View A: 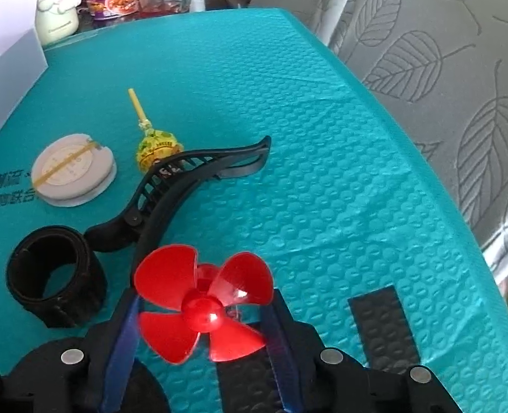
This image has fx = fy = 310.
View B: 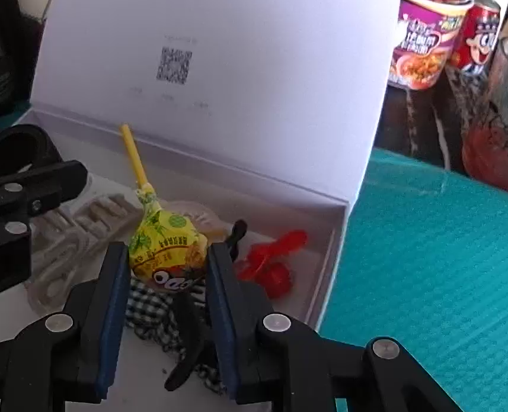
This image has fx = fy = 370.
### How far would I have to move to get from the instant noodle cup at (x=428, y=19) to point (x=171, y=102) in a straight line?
23.8 cm

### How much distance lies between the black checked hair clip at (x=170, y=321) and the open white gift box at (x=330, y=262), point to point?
8.1 cm

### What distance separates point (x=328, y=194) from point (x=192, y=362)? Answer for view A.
10.7 cm

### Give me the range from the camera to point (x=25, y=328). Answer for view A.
10.5 cm

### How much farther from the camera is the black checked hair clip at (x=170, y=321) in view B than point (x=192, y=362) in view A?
6.2 cm

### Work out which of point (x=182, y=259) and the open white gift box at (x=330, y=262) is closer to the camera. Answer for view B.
Point (x=182, y=259)

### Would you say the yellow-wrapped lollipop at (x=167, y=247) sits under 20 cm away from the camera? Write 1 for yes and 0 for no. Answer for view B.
1

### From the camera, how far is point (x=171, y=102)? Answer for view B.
18.6 cm

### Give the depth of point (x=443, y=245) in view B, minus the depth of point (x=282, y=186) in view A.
5.2 cm

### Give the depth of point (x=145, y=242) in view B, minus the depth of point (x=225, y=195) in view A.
-5.5 cm

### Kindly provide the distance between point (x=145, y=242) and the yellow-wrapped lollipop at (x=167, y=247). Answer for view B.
0.7 cm

